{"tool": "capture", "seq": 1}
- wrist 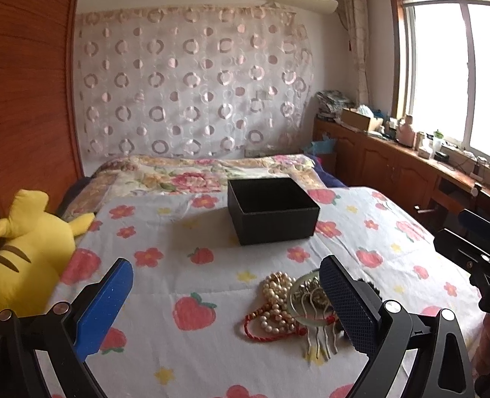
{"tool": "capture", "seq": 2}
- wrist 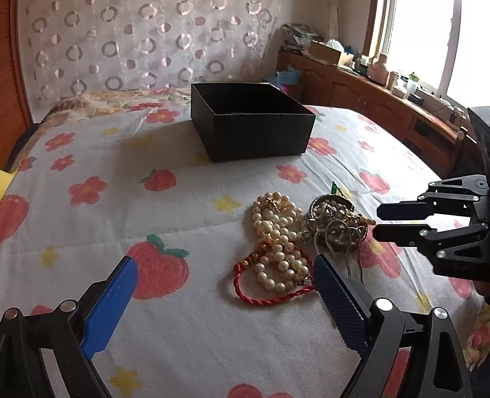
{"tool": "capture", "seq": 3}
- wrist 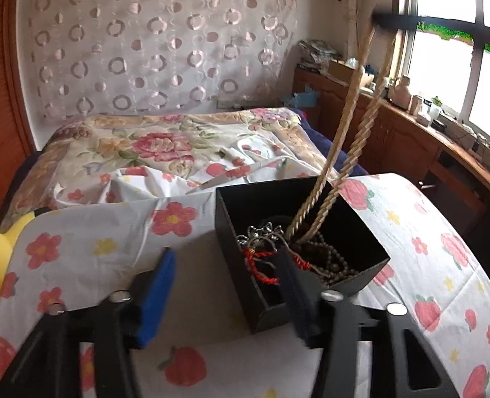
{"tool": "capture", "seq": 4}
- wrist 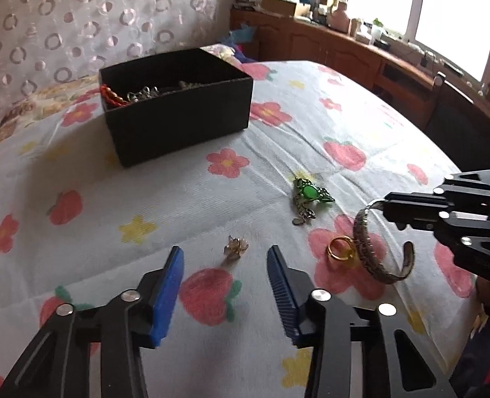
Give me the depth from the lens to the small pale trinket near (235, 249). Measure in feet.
0.5

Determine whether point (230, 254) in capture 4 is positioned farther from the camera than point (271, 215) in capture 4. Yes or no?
No.

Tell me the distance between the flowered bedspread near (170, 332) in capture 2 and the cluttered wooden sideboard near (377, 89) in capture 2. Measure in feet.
5.4

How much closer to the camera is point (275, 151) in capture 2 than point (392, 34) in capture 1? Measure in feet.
3.6

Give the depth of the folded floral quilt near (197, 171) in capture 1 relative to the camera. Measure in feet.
4.4

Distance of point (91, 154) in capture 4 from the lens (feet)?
0.6

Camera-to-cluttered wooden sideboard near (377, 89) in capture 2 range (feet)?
4.0

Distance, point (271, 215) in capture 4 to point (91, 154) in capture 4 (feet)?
0.6

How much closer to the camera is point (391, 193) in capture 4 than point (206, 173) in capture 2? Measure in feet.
0.3

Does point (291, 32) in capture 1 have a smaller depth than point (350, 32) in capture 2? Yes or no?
No.

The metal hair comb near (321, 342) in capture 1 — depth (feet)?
0.7

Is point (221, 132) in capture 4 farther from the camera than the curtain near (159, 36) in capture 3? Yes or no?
No.

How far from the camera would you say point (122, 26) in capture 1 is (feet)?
4.7

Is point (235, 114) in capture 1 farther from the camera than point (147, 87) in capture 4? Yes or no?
Yes.

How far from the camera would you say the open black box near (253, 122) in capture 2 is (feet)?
0.8

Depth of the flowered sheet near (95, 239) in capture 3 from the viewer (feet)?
0.7

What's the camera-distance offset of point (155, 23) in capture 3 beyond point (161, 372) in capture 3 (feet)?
3.8

